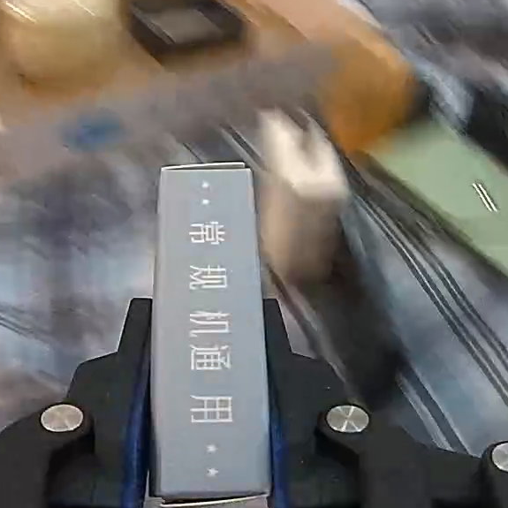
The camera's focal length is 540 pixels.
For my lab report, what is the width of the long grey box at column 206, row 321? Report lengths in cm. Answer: 1.9
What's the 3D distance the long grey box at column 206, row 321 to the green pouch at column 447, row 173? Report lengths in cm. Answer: 21.2
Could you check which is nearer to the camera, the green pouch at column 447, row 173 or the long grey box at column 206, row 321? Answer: long grey box
